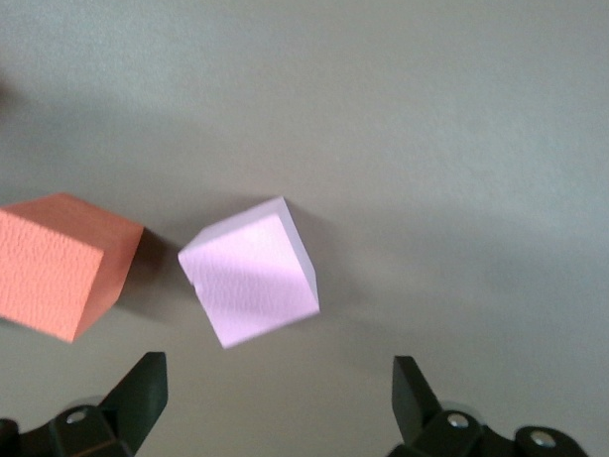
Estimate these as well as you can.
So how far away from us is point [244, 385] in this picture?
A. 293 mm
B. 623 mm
A
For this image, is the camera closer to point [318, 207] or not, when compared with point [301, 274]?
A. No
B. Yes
A
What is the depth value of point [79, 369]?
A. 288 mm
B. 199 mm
A
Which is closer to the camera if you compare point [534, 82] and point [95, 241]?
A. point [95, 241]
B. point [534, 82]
A
